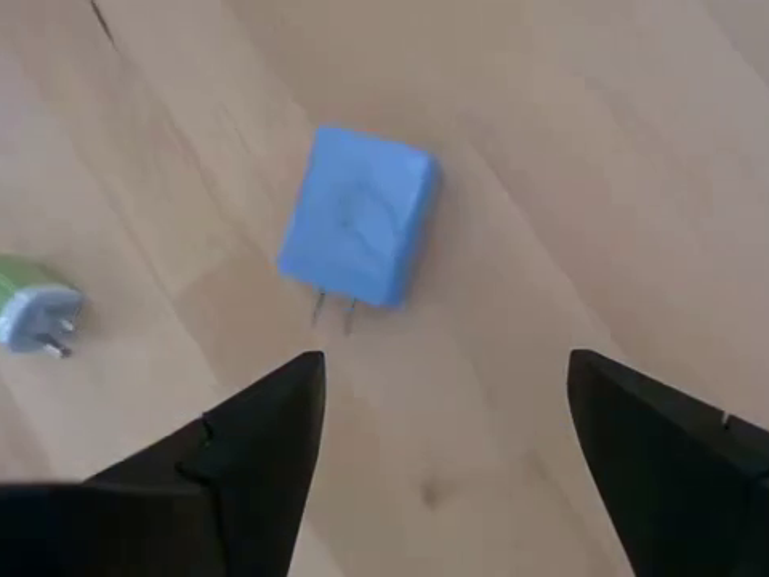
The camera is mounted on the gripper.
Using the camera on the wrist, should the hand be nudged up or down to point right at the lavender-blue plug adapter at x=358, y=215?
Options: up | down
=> up
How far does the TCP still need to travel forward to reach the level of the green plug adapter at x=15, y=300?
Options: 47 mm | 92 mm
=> 92 mm
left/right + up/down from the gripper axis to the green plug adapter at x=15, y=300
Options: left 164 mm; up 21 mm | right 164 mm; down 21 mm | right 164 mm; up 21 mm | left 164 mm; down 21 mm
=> left 164 mm; down 21 mm
